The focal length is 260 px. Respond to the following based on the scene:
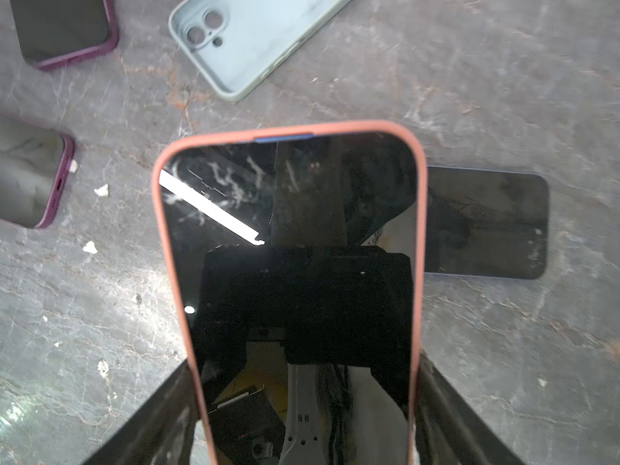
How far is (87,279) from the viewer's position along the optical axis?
0.194 m

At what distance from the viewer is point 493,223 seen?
189mm

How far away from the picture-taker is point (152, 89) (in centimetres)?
19.5

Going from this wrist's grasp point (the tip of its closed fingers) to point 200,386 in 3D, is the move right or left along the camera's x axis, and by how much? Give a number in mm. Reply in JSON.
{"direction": "left", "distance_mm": 32}

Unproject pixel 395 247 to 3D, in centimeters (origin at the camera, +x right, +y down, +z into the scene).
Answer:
(2.4, 0.4, 7.6)

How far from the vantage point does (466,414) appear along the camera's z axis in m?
0.070

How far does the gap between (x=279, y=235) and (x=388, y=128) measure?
0.040 metres

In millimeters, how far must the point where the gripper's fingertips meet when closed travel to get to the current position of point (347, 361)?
21

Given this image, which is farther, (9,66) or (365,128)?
(9,66)

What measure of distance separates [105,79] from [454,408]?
27.9cm

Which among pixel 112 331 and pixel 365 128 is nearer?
pixel 365 128

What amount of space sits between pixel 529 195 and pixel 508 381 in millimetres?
125

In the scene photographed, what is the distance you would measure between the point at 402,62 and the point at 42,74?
278 millimetres

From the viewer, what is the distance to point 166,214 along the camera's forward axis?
7.3cm

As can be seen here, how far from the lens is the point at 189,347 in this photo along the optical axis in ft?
0.271

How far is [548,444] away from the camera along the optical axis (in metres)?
0.195

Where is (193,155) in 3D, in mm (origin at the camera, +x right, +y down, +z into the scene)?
(-31, -20, 69)

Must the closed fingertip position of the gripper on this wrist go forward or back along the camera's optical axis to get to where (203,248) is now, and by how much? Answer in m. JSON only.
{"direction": "back", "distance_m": 0.020}

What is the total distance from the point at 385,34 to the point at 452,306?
7.75 inches

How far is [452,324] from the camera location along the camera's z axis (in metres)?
0.195

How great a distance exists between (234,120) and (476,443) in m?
0.206

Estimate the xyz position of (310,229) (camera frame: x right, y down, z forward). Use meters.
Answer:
(0.000, -0.001, 0.075)

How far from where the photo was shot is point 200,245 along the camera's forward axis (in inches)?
2.99

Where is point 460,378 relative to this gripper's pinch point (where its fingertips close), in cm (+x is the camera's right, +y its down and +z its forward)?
(11.1, 5.0, 9.9)
